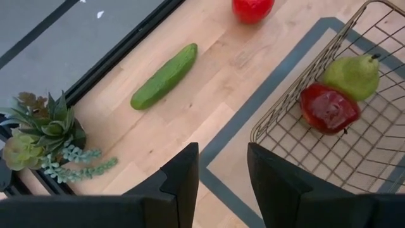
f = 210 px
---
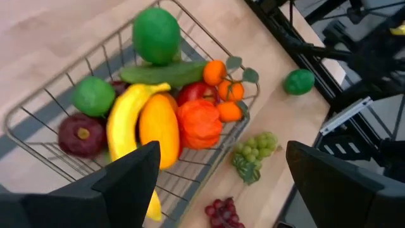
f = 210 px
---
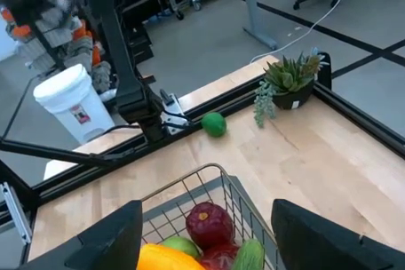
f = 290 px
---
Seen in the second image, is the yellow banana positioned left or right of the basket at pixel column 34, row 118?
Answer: right
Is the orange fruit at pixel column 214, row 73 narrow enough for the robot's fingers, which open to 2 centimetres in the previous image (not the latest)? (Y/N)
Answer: N.
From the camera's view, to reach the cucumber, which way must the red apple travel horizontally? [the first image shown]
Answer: left
